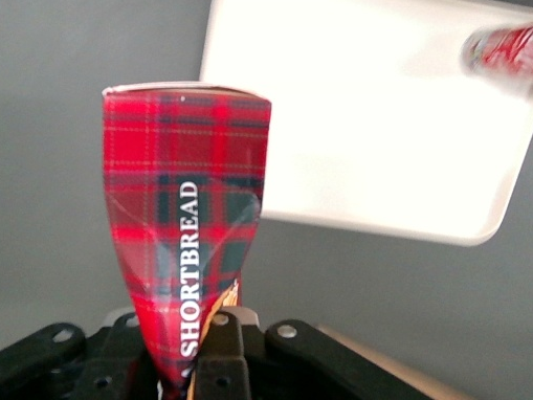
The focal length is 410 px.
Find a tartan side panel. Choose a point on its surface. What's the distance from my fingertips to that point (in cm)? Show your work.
Where the fingertips would meet: at (183, 284), depth ≈ 16.3 cm
Tartan side panel: at (183, 232), depth ≈ 9.7 cm
Ahead = object depth - fingertip depth = 9.7 - 16.3 = -6.6 cm
Right of the fingertips ≈ 0.5 cm
Down from the fingertips ≈ -3.4 cm
Distance = √(ahead² + right² + down²) = √((-6.6)² + 0.5² + (-3.4)²) = 7.4 cm
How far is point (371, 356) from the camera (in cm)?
50.7
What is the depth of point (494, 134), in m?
0.460
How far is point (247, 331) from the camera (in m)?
0.118
